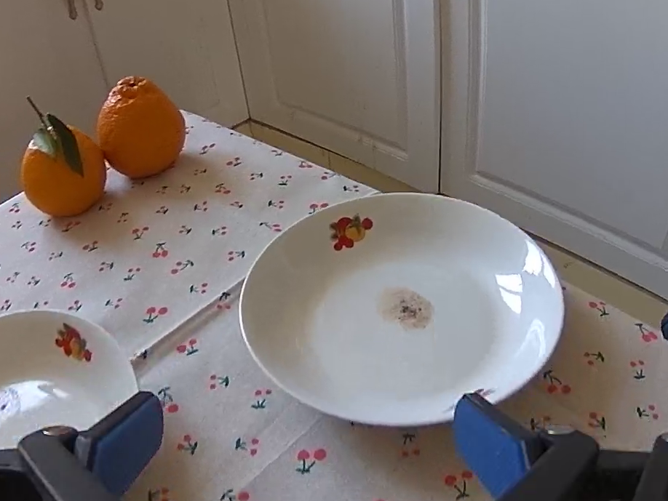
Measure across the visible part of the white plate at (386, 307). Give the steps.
Actual size: about 17.8 cm
Opposite edges: (240, 309), (563, 309)
Size in the image = 563 - 240 = 323 px
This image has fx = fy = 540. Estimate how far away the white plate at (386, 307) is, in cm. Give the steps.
Distance = focal length * actual size / size in the image = 540 * 17.8 / 323 = 29.8 cm
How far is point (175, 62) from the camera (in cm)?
124.7
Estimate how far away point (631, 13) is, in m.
0.618
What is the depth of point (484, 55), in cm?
85.9
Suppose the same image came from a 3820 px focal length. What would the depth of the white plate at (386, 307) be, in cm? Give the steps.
Distance = focal length * actual size / size in the image = 3820 * 17.8 / 323 = 210.5 cm
